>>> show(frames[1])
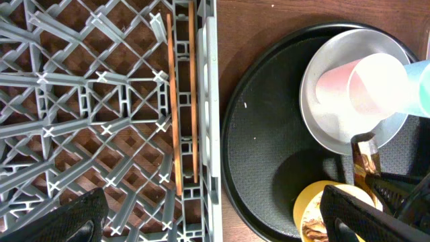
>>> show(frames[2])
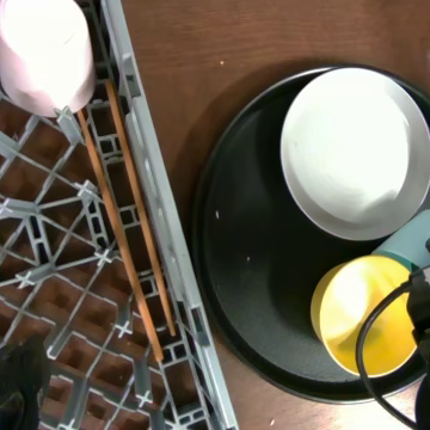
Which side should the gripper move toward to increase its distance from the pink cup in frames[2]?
right
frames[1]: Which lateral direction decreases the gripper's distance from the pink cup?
right
